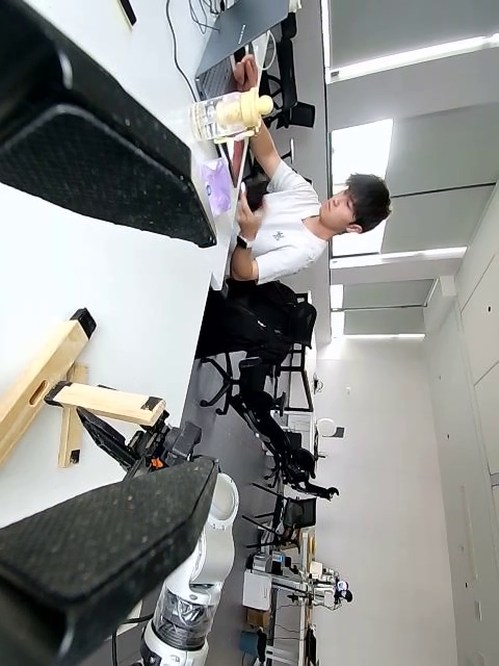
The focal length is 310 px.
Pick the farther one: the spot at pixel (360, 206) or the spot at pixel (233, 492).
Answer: the spot at pixel (360, 206)
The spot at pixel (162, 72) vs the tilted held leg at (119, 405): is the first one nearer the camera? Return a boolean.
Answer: false
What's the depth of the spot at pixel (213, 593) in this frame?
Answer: about 32.7cm
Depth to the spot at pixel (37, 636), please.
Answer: about 4.4cm
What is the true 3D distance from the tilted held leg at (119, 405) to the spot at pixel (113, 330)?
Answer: about 19.6cm
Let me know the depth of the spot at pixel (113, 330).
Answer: about 48.6cm
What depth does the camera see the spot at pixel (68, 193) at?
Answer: about 6.8cm
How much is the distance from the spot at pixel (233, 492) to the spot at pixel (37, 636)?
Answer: about 33.9cm
